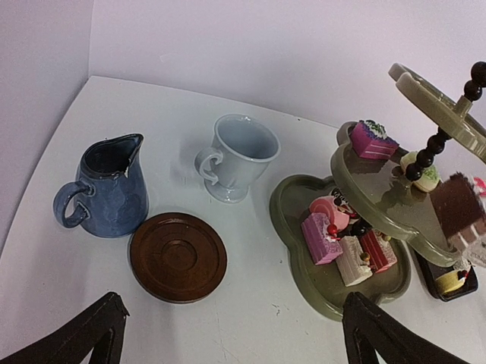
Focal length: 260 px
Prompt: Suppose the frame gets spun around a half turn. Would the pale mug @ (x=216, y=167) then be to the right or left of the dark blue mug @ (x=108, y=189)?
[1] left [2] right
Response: [1] left

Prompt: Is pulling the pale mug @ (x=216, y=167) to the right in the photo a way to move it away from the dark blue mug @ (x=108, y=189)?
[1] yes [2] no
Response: [1] yes

